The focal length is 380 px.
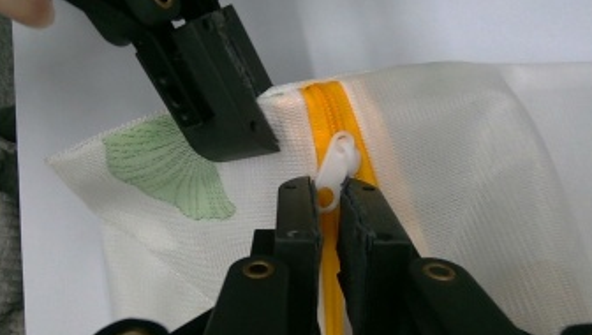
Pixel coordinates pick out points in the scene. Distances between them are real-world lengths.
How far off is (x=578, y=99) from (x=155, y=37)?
0.20 meters

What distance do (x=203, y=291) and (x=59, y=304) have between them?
61 mm

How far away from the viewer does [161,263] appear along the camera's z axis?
154 mm

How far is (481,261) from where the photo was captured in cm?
14.6

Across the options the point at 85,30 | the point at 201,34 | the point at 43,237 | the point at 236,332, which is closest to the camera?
the point at 236,332

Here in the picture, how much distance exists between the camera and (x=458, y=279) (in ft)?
0.22

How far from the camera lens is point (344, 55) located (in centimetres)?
19.5

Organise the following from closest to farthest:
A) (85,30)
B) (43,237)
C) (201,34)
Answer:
(201,34) → (43,237) → (85,30)

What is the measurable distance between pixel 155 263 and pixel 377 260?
111 millimetres

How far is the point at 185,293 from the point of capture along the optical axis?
0.15m

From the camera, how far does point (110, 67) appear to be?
18.4 cm

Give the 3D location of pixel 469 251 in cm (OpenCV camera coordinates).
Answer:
(6.6, 3.2, 14.5)

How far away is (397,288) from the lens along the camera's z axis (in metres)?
0.07

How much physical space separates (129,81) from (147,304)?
103 mm

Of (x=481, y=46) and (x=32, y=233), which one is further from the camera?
(x=481, y=46)

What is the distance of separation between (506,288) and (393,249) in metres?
0.10

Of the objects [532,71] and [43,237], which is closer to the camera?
[43,237]

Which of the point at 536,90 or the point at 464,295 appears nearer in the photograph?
the point at 464,295

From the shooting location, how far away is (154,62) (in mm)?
98

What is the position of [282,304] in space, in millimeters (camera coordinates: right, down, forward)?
(-2, 22, 60)

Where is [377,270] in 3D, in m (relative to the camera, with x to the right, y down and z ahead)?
(0.016, 0.020, 0.075)

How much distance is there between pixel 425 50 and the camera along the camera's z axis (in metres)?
0.20

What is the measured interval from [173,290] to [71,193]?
0.206ft
